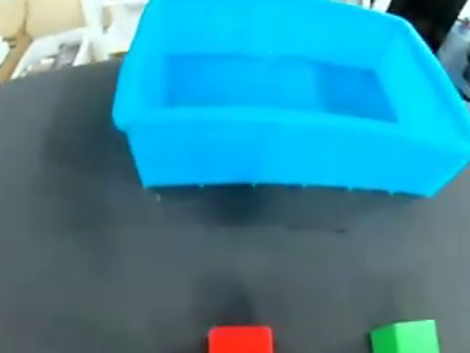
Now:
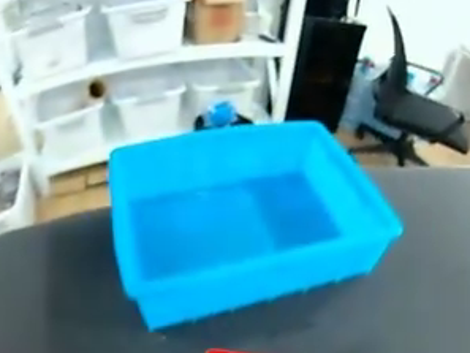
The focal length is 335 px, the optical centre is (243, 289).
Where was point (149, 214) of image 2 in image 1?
[181, 64]
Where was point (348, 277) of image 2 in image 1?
[404, 194]
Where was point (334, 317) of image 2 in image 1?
[376, 231]
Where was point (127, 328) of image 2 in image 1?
[121, 180]
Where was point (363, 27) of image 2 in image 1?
out of view
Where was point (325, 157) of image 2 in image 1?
[407, 54]
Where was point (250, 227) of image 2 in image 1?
[301, 105]
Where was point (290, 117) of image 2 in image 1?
hidden
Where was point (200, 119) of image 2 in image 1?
hidden
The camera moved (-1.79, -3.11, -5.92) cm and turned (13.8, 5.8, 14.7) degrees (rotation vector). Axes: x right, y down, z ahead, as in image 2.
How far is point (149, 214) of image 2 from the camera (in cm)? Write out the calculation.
Same point in image 1: (181, 64)
Lens distortion: too large to triangulate
Estimated depth ≈ 32.9 cm
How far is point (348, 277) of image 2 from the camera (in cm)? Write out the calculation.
Same point in image 1: (404, 194)
Lens distortion: too large to triangulate
Estimated depth ≈ 31.5 cm
